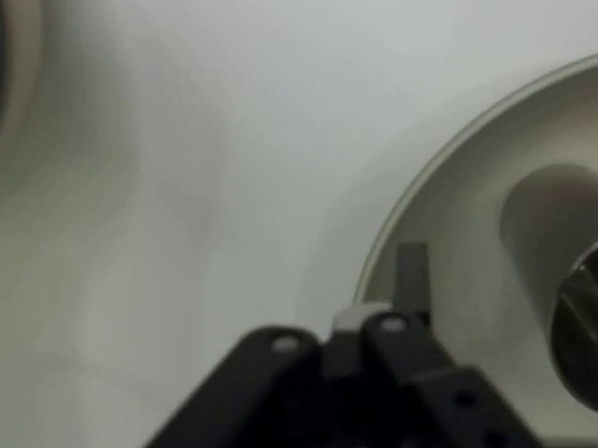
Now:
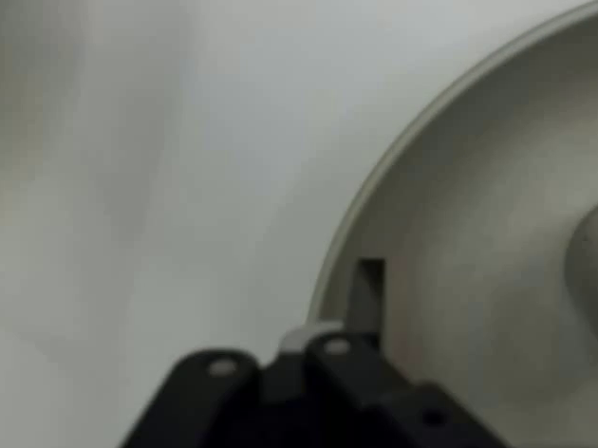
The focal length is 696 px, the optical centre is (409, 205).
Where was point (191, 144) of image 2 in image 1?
[236, 216]
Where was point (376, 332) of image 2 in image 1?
on the gripper
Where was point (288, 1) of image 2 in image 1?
[301, 92]
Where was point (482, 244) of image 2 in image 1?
[485, 269]
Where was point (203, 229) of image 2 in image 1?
[254, 283]
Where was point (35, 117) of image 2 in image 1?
[109, 210]
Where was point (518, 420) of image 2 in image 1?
[535, 411]
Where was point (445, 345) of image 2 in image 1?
[465, 356]
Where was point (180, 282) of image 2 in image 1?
[240, 328]
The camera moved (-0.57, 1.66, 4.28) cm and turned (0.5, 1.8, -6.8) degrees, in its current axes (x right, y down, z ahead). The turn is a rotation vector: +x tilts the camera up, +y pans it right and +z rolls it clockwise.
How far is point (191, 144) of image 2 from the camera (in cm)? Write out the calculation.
Same point in image 1: (236, 216)
Lens distortion: small
Corrected for the turn = (236, 216) rotated by (-0.5, -1.8, 6.8) degrees = (212, 200)
Shift in y = 200 - 144 = 56 px
Pixels from centre = 200 - 205 = -5 px
Depth = (focal length * move down - pixels from centre * move ahead) / shift = (696 * 1.66 - (-5) * 4.28) / 56 = (1155.36 - (-21.4)) / 56 = 1176.76 / 56 = 21.0 cm
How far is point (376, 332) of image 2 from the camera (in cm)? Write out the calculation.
Same point in image 1: it moves with the camera, so can't triangulate
Estimated depth ~ 12.6 cm
